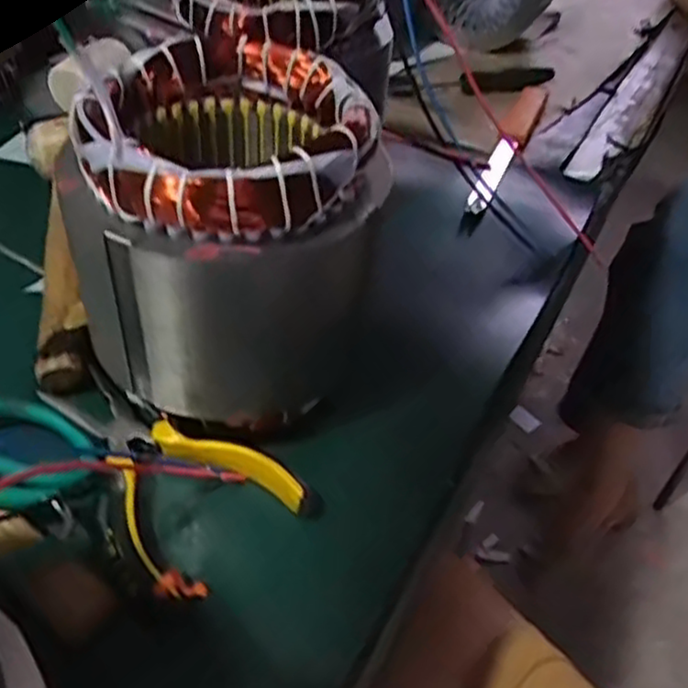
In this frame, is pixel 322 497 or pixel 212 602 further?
pixel 322 497

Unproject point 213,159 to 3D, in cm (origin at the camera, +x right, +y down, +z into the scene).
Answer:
(-7.3, -10.3, 40.9)

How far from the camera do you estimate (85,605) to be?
1.048 ft

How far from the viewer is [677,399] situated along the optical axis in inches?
51.50

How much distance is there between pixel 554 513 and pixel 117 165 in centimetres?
128.9

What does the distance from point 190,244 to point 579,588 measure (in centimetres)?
109.3

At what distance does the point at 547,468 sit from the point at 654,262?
0.50 m

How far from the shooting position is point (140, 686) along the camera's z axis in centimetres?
30.9

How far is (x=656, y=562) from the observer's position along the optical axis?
142.7 centimetres

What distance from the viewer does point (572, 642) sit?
1160 millimetres

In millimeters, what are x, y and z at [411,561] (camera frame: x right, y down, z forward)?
(33, 106, 357)

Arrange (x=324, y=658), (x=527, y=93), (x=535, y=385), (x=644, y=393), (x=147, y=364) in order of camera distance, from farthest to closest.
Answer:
(x=535, y=385) → (x=644, y=393) → (x=527, y=93) → (x=147, y=364) → (x=324, y=658)

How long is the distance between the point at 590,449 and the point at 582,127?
2.592 ft

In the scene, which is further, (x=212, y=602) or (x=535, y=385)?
(x=535, y=385)

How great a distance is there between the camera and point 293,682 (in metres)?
0.31

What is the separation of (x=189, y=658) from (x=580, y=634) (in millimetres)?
1009

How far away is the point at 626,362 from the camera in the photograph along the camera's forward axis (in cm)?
131.7

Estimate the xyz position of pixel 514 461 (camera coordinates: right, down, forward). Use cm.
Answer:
(33.9, 23.5, 146.1)

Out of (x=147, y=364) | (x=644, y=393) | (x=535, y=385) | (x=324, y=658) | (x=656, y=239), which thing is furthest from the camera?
(x=535, y=385)

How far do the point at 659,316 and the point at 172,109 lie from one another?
0.98 metres

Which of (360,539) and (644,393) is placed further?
(644,393)

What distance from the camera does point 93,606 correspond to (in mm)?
320

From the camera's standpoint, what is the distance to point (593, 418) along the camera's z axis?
1361 mm
